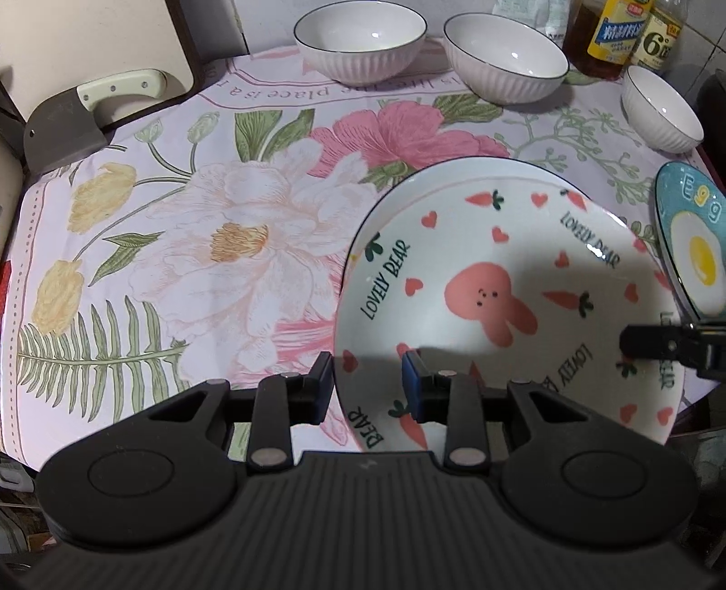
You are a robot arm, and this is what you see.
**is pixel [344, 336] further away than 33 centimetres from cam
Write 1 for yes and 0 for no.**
0

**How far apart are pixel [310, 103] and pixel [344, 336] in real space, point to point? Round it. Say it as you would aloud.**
Twenty-two centimetres.

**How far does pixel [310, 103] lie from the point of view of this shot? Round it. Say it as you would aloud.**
Twenty-eight centimetres.

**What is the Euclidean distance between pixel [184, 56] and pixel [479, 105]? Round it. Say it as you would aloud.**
Twenty-nine centimetres.

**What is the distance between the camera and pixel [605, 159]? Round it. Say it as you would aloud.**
Twenty-five centimetres.

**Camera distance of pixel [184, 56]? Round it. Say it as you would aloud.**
Twenty-five centimetres.

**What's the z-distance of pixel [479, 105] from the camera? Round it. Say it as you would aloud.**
Twenty-seven centimetres.

